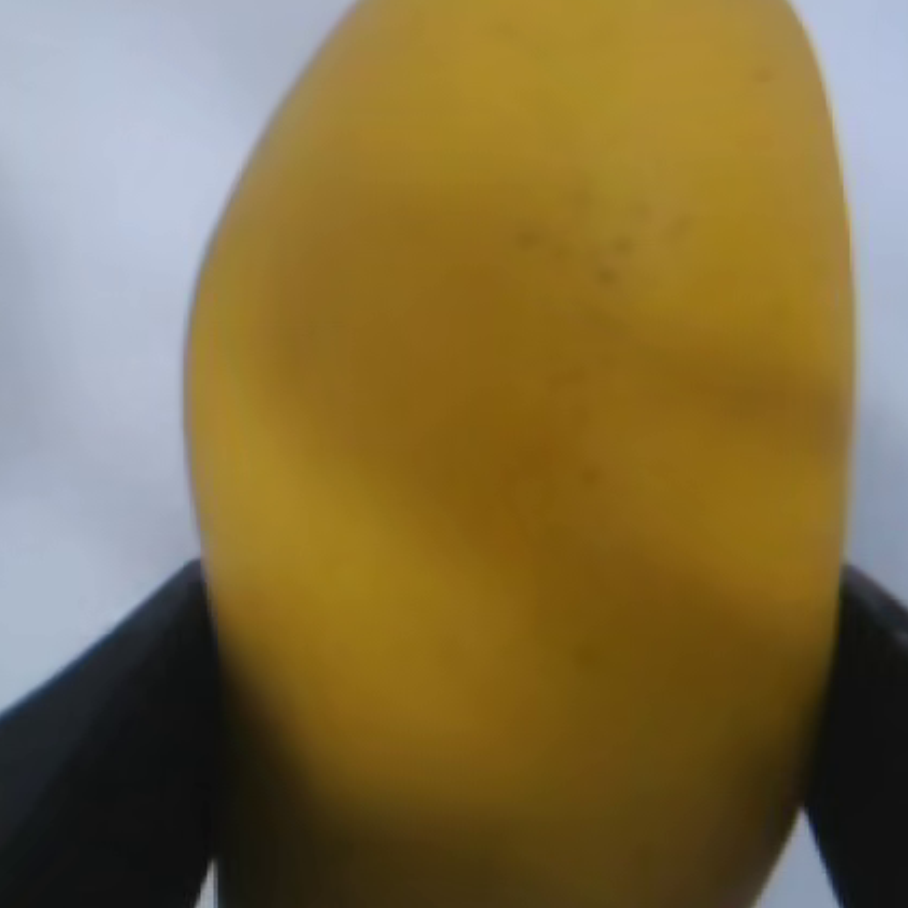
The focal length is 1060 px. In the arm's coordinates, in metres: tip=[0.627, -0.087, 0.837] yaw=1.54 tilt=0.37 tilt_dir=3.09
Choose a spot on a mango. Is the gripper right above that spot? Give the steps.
Mango: pixel (520, 354)
Spot straight below the gripper: (514, 632)
Offset right in the image ≈ -0.001 m
Offset up in the image ≈ 0.031 m
Image right, in the arm's axes = (cos(yaw), sin(yaw)) = (cos(1.54), sin(1.54)) = (0.031, 1.000)
Image up, in the arm's axes = (-sin(yaw), cos(yaw)) = (-1.000, 0.031)
Move = offset right × image right + offset up × image up = -0.001 × (0.031, 1.000) + 0.031 × (-1.000, 0.031) = (-0.031, 0.000) m
Target = tip + move = (0.627, -0.087) + (-0.031, 0.000) = (0.596, -0.087) m
Length of the move = √((-0.031)² + 0.000²) = 0.031 m
Lined up (within 0.02 m)? 0.031 ≥ 0.02, so no
